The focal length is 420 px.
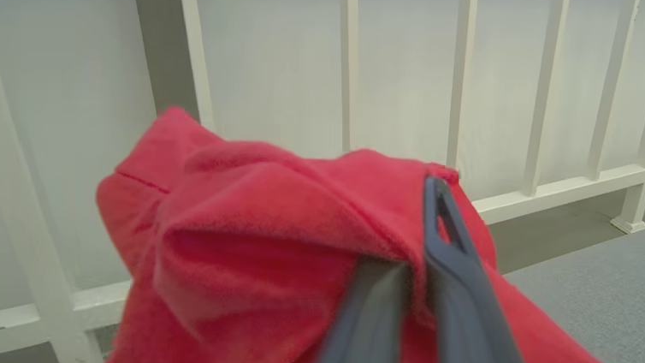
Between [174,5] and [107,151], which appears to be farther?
[107,151]

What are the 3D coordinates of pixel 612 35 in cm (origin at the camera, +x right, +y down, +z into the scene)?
(61.5, -31.2, 77.8)

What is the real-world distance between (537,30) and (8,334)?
953 mm

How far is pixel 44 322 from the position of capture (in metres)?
0.59

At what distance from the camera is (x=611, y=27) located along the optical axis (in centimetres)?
76.7

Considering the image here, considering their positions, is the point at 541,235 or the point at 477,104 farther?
the point at 541,235

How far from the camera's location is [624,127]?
2.951 feet

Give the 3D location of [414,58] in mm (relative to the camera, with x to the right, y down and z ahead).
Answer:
(192, -258, 848)

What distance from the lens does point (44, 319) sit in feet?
1.92

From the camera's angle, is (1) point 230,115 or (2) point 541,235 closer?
(1) point 230,115

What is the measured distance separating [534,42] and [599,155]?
28.9cm

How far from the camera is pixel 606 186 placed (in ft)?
2.79

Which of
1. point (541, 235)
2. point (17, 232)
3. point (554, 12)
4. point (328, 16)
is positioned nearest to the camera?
point (17, 232)

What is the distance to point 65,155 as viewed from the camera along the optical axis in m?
0.75

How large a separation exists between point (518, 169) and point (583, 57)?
0.918ft

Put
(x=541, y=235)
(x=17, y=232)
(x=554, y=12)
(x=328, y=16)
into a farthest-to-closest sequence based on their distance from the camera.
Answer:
(x=541, y=235)
(x=328, y=16)
(x=554, y=12)
(x=17, y=232)

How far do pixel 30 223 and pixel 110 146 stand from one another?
0.27m

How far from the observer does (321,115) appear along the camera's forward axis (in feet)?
2.74

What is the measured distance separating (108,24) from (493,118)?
2.296ft

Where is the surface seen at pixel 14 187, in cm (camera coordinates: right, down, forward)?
(-33.0, 0.5, 51.2)

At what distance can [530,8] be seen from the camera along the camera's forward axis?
73.0cm

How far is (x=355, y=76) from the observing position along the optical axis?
589 mm

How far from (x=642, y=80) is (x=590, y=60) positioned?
0.613 feet
